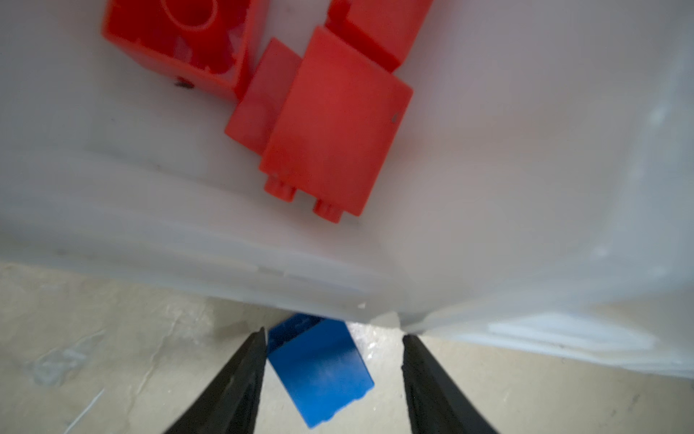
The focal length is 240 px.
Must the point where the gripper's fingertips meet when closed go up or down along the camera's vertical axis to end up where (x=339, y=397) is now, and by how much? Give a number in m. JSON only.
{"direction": "down", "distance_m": 0.021}

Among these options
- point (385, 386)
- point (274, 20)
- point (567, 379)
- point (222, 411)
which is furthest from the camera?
point (567, 379)

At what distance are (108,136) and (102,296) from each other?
54mm

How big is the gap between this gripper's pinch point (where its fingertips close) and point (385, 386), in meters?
0.052

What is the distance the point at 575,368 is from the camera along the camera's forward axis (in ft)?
0.518

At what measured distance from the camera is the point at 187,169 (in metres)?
0.088

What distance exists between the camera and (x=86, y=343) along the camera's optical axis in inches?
3.57

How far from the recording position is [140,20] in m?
0.063

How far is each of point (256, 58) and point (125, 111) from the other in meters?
0.047

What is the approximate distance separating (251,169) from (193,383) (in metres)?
0.087

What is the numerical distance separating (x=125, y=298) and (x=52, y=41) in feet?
0.271

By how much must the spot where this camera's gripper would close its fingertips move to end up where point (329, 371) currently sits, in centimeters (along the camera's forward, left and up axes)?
(0.4, 0.2, -1.0)

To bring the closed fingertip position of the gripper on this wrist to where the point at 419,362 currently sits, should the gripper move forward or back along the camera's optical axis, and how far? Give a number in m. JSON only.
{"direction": "back", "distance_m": 0.017}

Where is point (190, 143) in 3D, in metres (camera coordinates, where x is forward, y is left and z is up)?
(0.087, 0.052, 0.022)

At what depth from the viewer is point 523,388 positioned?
0.149 meters

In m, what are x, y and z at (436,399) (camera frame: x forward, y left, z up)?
(0.065, -0.027, -0.048)

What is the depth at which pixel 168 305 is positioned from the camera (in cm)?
9.5

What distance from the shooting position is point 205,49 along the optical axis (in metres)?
0.070

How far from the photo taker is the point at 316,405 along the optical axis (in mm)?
99

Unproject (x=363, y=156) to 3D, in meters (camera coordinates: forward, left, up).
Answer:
(0.069, -0.008, 0.014)

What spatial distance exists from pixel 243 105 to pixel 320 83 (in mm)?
26

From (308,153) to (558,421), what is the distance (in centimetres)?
23.3

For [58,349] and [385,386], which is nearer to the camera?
[58,349]

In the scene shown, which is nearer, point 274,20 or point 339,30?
point 339,30

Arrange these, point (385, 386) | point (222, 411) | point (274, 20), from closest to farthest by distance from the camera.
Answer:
point (222, 411) → point (274, 20) → point (385, 386)

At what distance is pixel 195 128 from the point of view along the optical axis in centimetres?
8.7

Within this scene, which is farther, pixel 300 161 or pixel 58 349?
pixel 58 349
